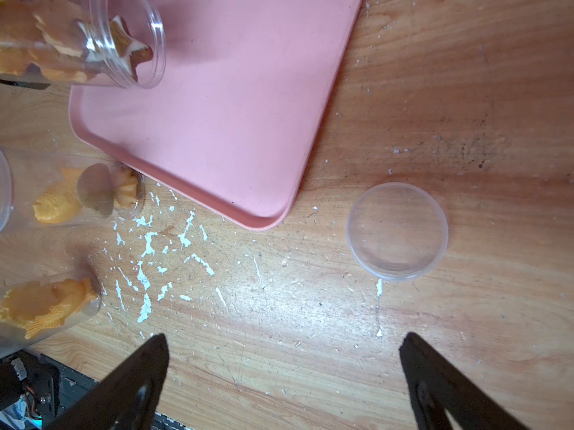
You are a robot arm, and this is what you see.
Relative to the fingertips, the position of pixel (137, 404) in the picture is lower.
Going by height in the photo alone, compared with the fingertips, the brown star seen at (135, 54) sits higher.
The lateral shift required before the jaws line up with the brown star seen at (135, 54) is 0.12 m to the left.
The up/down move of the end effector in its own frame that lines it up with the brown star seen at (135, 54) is 0.11 m up.
